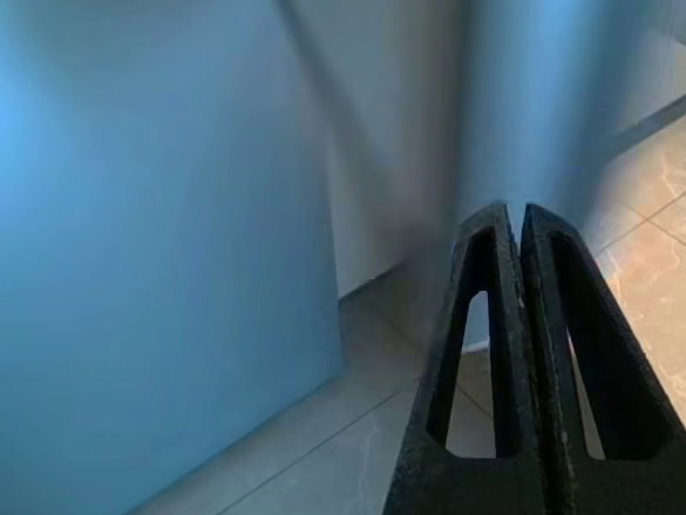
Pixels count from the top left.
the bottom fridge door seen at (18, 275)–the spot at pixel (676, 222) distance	49.9 inches
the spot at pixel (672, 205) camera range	61.9 inches
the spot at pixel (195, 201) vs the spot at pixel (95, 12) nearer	The spot at pixel (95, 12)
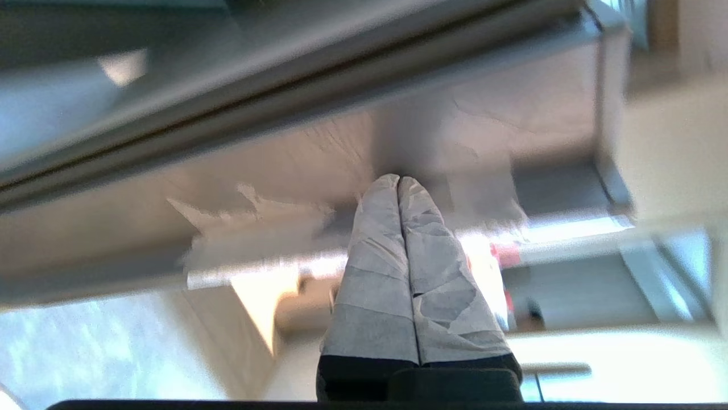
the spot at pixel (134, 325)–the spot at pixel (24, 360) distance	11.1 inches
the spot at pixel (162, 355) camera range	48.4 inches
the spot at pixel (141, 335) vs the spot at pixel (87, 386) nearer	The spot at pixel (87, 386)
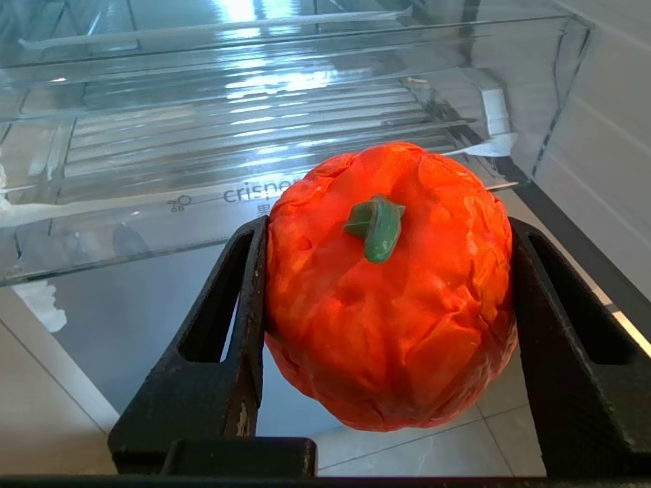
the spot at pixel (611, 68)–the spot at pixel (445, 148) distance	6.1 inches
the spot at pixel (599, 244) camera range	12.3 inches
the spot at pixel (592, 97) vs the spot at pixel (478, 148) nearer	The spot at pixel (592, 97)
